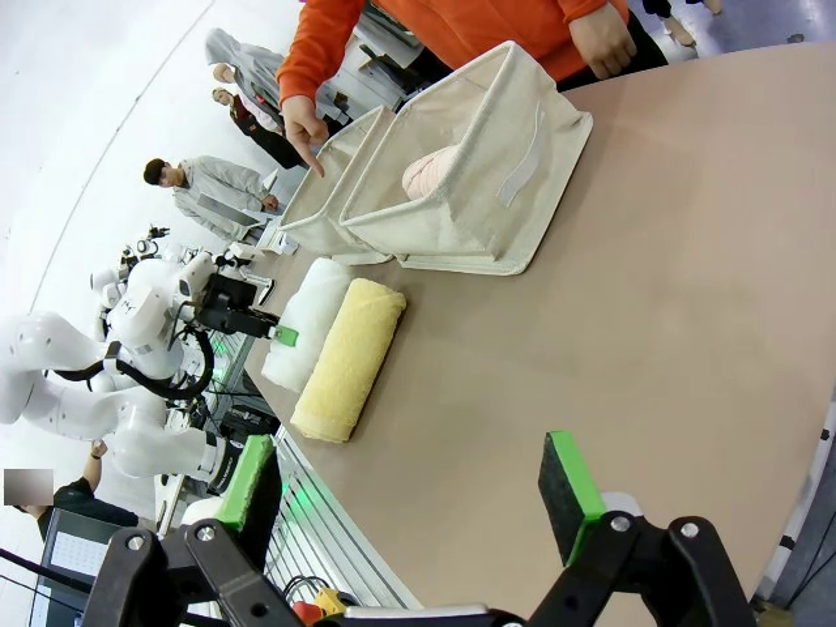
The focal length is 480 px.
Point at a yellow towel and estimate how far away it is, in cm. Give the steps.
Pixel: (358, 340)
Opposite edges: (316, 436), (383, 286)
Span in the image = √((383 − 316)² + (436 − 286)²) = 164 px
True span ≈ 20.5 cm
Depth = focal length × true span ÷ span in the image = 480 × 20.5 ÷ 164 = 60.0 cm
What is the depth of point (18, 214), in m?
3.668
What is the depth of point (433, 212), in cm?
43.7
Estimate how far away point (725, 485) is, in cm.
23.2
